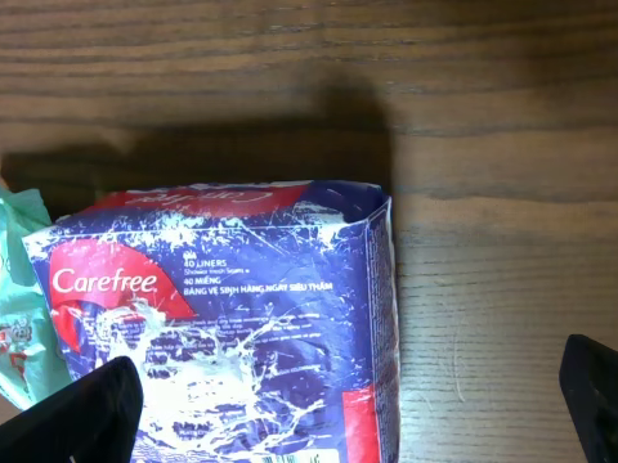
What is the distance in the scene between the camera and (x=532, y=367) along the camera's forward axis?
0.187 m

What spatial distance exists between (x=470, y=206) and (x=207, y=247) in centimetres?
10.7

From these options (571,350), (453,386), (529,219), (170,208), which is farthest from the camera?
(453,386)

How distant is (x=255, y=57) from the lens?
0.171 m

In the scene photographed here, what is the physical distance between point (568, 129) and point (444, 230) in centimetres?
6.2

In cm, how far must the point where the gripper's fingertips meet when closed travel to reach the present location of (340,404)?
5.5

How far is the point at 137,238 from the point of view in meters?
0.140

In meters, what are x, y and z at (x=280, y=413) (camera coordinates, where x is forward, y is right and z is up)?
(0.146, -0.010, -0.063)

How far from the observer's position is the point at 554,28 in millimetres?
147

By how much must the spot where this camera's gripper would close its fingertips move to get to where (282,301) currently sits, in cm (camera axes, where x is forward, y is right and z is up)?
(4.0, -1.5, 1.2)

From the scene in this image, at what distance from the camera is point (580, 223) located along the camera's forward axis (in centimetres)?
16.5

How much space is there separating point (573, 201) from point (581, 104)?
3.8 centimetres

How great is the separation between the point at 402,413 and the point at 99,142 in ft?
0.636

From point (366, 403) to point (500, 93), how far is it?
4.98 inches

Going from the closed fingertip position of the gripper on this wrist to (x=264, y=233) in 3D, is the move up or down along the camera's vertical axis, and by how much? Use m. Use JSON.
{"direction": "up", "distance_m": 0.034}

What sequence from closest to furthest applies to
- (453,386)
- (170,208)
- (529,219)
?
(170,208)
(529,219)
(453,386)

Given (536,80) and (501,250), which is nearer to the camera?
(536,80)

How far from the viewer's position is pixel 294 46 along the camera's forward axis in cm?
16.7

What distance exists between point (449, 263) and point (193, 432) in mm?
122

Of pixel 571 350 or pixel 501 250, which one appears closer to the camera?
pixel 571 350

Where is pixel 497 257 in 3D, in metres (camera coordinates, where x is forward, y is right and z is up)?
(0.175, 0.082, -0.011)

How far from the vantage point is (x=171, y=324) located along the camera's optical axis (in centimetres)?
14.3

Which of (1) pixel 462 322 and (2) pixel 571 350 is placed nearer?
(2) pixel 571 350

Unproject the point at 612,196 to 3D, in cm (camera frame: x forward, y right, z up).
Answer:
(15.9, 12.2, 1.4)

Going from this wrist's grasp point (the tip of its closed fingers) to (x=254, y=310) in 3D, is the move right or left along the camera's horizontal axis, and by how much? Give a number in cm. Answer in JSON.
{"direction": "left", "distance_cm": 2.4}

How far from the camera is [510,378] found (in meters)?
0.191

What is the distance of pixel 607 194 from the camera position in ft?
0.524
